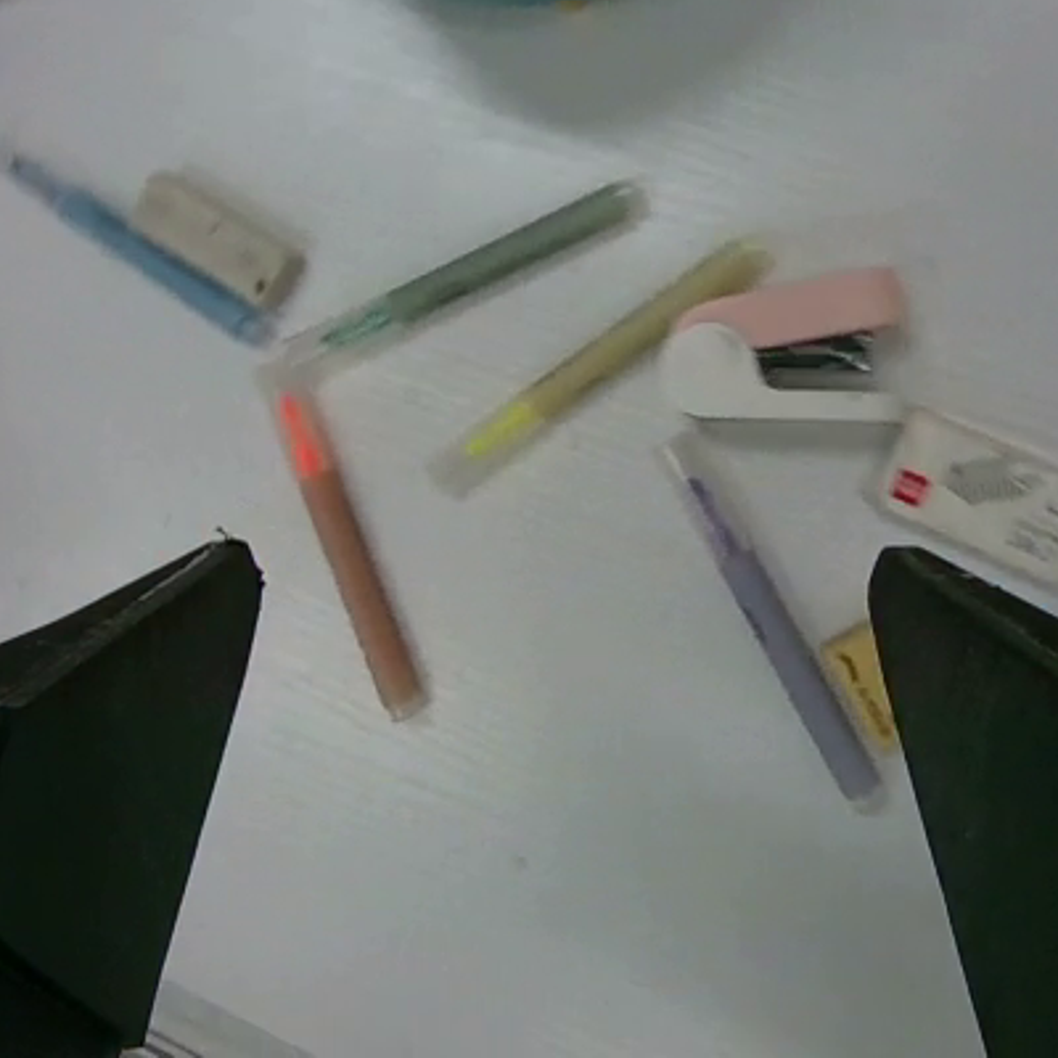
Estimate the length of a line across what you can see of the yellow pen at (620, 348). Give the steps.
True size: about 11.3 cm
Edge pixels: (451, 472), (759, 248)
Size in the image = sqrt((759 - 451)^2 + (472 - 248)^2) = 381 px
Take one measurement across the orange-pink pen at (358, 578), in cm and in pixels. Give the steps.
True size: about 10.7 cm
Edge pixels: (289, 393), (410, 715)
Size in the image = sqrt((410 - 289)^2 + (715 - 393)^2) = 344 px
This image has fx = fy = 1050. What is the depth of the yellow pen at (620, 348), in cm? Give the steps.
Depth = focal length * true size / size in the image = 1050 * 11.3 / 381 = 31.1 cm
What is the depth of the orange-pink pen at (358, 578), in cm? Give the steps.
Depth = focal length * true size / size in the image = 1050 * 10.7 / 344 = 32.7 cm
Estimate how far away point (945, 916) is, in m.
0.295
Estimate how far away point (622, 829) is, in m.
0.313
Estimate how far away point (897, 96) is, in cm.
29.1
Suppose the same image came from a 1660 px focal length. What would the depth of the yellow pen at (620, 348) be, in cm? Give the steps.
Depth = focal length * true size / size in the image = 1660 * 11.3 / 381 = 49.2 cm
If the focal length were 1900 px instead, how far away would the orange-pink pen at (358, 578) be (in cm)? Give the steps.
Depth = focal length * true size / size in the image = 1900 * 10.7 / 344 = 59.1 cm
